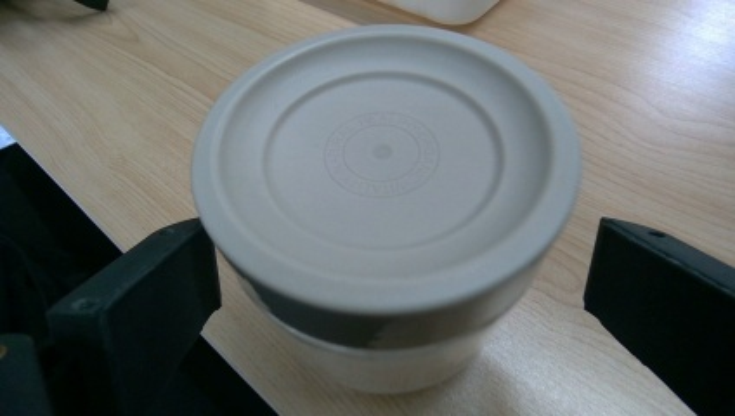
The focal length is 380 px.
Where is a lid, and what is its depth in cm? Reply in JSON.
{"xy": [387, 174], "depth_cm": 8.1}
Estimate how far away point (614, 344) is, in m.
0.13
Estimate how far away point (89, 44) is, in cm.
27.0
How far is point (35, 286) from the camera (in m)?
0.17
